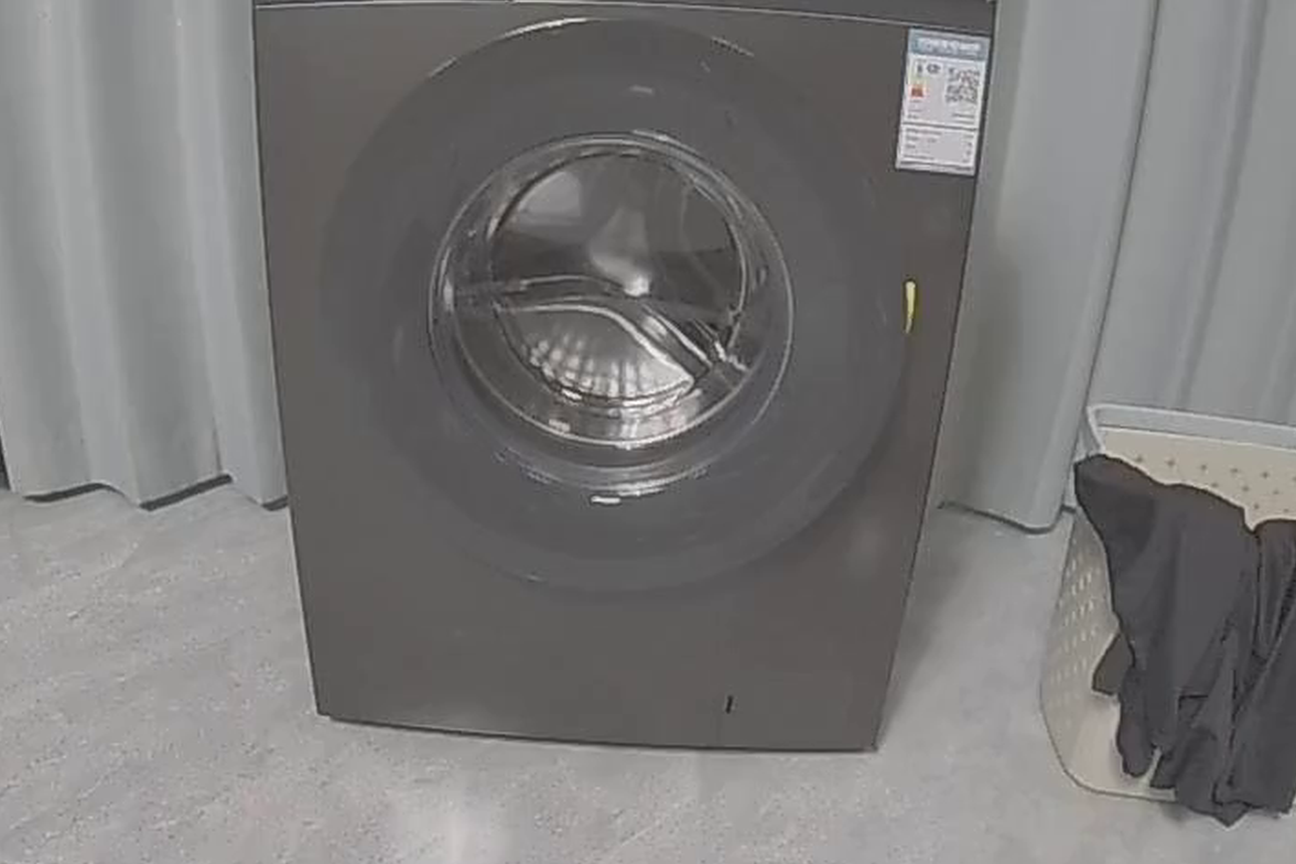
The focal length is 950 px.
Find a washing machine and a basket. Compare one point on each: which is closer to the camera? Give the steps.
Washing machine: pixel (614, 129), depth ≈ 72.4 cm
Basket: pixel (1273, 469), depth ≈ 97.7 cm
Comparison: 72.4 < 97.7
Closer to the camera: washing machine
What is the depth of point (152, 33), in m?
1.197
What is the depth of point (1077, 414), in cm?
134.9
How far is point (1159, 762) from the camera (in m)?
0.816
